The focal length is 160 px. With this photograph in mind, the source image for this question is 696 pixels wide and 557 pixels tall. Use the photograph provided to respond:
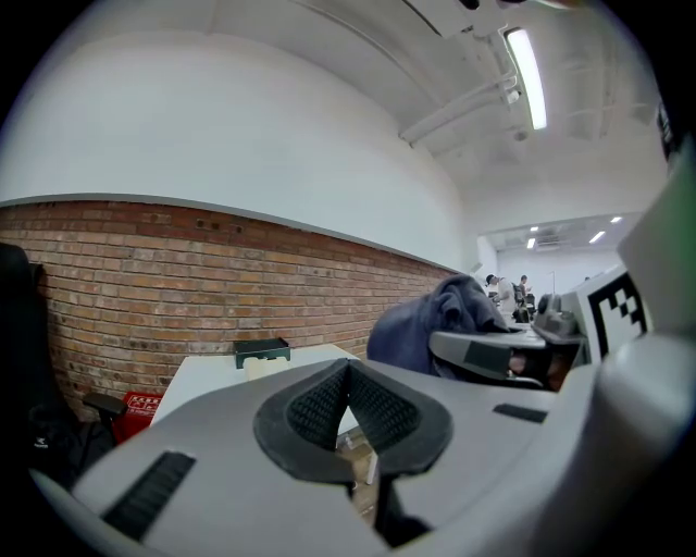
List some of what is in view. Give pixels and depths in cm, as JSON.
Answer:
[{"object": "cloth", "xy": [435, 321], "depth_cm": 14.5}]

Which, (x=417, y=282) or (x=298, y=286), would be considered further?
(x=417, y=282)

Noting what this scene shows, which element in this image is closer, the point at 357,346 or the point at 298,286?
the point at 298,286

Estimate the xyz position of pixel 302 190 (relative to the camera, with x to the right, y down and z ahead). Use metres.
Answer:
(-0.236, -0.462, 0.791)

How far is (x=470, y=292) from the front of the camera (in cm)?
14.4

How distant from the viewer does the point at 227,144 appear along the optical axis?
1.800 feet

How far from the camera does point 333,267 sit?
1.045 metres

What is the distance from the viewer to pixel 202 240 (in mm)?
618

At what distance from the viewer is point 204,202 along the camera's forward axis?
522 mm

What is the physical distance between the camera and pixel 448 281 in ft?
0.515

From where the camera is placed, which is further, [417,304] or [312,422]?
[417,304]

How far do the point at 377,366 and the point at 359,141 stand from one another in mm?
1496

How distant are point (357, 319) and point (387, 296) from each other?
366 mm

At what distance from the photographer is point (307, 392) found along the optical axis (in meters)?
0.065

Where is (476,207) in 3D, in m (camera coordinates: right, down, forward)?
(2.345, -1.296, 2.395)

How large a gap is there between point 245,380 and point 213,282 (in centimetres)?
46.2

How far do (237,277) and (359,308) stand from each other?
791 mm

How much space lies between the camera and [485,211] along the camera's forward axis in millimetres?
2283
